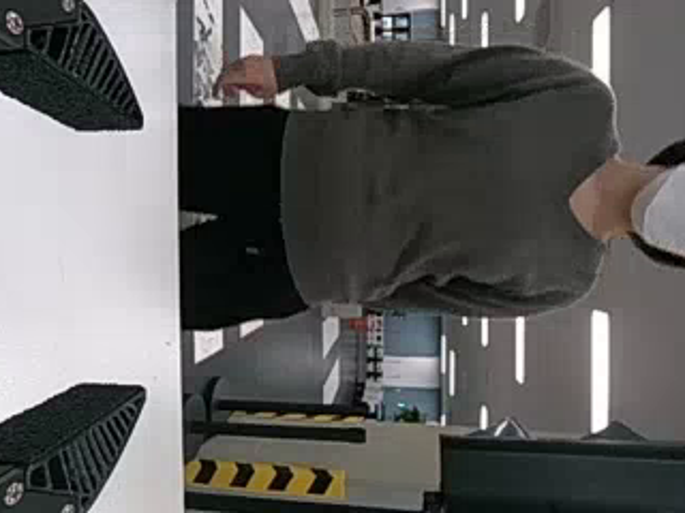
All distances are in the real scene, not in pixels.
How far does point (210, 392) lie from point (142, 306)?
89.45 inches

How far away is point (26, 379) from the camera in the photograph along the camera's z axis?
33.6cm

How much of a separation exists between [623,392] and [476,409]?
6155 mm

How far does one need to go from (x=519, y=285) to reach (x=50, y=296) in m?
0.71

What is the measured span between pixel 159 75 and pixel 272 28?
3.77 metres

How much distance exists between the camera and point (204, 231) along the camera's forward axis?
85.1cm

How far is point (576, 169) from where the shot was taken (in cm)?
77.0

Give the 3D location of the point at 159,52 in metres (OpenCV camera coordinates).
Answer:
(-0.215, -0.241, 0.530)

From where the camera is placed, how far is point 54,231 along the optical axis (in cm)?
36.5

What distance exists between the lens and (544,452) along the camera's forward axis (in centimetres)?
144.9

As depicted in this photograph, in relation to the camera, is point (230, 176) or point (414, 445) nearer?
point (230, 176)

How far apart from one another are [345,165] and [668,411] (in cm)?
314.6

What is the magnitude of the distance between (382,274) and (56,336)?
0.55 m

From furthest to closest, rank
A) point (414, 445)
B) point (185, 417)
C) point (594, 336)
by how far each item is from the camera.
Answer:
point (594, 336) → point (414, 445) → point (185, 417)

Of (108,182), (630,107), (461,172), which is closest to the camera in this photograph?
(108,182)

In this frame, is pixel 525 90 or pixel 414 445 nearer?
pixel 525 90

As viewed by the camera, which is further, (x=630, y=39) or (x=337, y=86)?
(x=630, y=39)

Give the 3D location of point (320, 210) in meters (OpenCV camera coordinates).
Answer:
(-0.040, -0.079, 0.802)

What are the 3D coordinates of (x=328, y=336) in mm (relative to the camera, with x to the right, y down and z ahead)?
(-232, 1250, 7254)

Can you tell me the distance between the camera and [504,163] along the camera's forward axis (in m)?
0.76

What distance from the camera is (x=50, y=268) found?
36.0 cm

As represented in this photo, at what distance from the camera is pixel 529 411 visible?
19.203ft

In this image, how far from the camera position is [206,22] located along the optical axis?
98.52 inches
